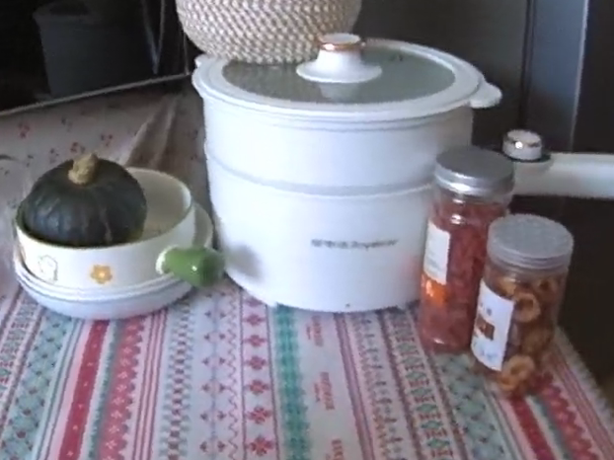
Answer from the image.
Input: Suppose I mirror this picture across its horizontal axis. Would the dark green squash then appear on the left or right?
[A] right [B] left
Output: [B] left
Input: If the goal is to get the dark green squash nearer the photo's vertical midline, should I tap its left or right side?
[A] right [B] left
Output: [B] left
